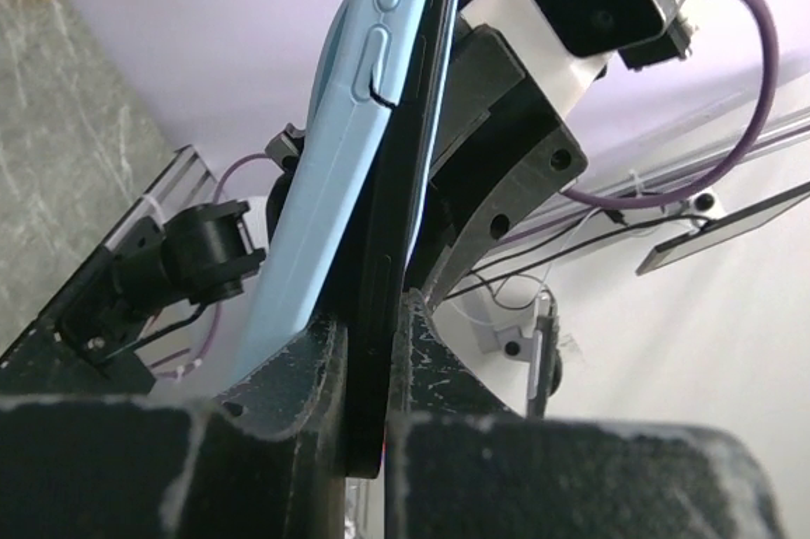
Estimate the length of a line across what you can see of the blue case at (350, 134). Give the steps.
Actual span ≈ 1.3 cm
Endpoints: (309, 122), (378, 143)
Span in pixels = √((378 − 309)² + (143 − 122)²) = 72 px
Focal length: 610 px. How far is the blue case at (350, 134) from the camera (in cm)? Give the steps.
Distance from the camera = focal length × actual span / span in pixels = 610 × 1.3 / 72 = 11.0 cm
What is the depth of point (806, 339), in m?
1.215
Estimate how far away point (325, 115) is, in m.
0.103
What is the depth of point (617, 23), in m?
0.201
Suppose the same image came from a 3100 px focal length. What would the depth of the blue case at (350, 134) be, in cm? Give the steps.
Distance from the camera = focal length × actual span / span in pixels = 3100 × 1.3 / 72 = 56.0 cm
